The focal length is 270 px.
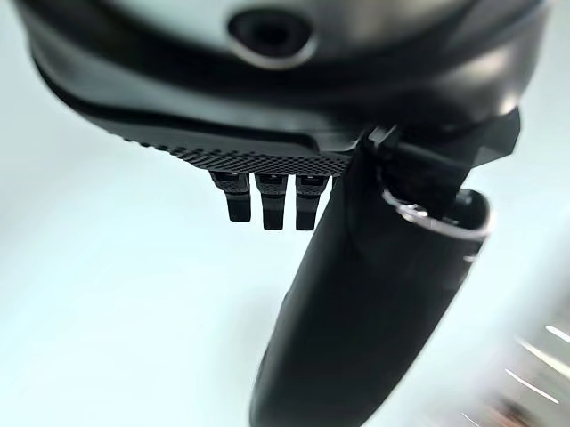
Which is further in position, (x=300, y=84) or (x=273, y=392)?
(x=273, y=392)

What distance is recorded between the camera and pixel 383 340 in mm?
80

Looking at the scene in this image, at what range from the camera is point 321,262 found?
0.081 m

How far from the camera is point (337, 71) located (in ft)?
0.205

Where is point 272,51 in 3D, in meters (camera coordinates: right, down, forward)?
(-0.006, -0.040, 0.062)

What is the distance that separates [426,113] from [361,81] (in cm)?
1.7

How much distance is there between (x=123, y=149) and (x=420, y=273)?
0.954m

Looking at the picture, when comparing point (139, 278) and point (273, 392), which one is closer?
point (273, 392)

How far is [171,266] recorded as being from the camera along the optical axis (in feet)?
1.803

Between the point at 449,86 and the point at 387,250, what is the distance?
41 mm

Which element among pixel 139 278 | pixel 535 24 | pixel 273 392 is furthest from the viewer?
pixel 139 278

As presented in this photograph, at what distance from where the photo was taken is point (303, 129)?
7.0 centimetres

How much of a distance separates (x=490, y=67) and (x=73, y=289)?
2.526 ft

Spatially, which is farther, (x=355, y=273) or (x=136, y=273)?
(x=136, y=273)

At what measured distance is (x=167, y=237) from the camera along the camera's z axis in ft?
1.926

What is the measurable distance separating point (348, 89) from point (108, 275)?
68.1 cm

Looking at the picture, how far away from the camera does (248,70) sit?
0.210 feet

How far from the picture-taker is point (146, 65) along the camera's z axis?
65 mm

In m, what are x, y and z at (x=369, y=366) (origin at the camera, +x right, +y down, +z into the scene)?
(0.022, 0.044, 0.084)

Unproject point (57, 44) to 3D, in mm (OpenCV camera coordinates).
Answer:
(-60, -44, 66)

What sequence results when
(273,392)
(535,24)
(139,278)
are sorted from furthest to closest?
(139,278) → (273,392) → (535,24)

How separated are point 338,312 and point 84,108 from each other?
0.299 ft

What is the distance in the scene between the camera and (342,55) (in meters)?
0.061
